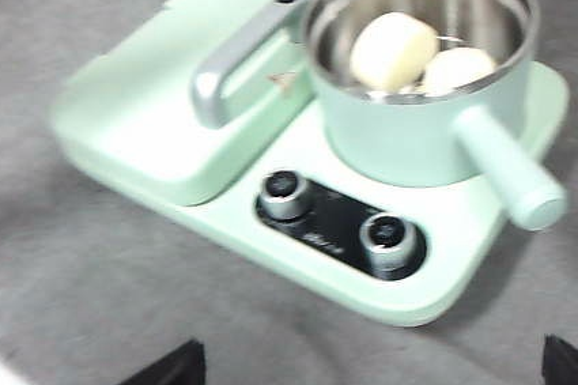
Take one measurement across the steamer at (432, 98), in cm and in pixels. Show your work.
Actual size: about 13.2 cm
Endpoints: (325, 114), (525, 85)
Size in pixels = sqrt((525 - 325)^2 + (114 - 85)^2) = 202 px
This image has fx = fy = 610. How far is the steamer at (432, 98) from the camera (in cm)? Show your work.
Depth = focal length * actual size / size in pixels = 610 * 13.2 / 202 = 39.9 cm
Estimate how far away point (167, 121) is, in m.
0.454
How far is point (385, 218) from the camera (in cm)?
39.4
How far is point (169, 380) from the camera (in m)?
0.104
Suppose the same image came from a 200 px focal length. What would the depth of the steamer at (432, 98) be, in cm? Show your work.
Depth = focal length * actual size / size in pixels = 200 * 13.2 / 202 = 13.1 cm
